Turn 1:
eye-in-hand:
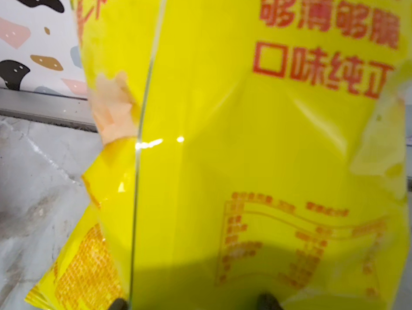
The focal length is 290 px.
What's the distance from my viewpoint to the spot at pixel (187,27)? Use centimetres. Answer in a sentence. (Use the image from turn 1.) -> The image puts the spot at pixel (187,27) at a depth of 7.1 cm.
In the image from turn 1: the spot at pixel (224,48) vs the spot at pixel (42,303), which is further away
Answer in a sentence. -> For the spot at pixel (224,48) versus the spot at pixel (42,303), the deeper object is the spot at pixel (42,303).
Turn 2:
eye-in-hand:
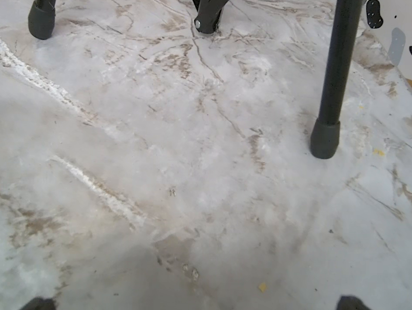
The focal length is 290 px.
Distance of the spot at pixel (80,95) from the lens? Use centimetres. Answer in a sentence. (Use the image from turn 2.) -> The range from the camera to the spot at pixel (80,95) is 20.7 cm.
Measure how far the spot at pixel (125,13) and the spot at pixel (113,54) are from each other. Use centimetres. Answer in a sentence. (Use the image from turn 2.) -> In the real scene, the spot at pixel (125,13) and the spot at pixel (113,54) are separated by 5.9 cm, point to point.
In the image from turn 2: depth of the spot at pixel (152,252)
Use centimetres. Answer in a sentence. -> The camera sees the spot at pixel (152,252) at a depth of 15.8 cm.
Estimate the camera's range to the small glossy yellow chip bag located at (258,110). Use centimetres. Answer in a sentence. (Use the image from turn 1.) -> The small glossy yellow chip bag located at (258,110) sits 7.0 cm from the camera.
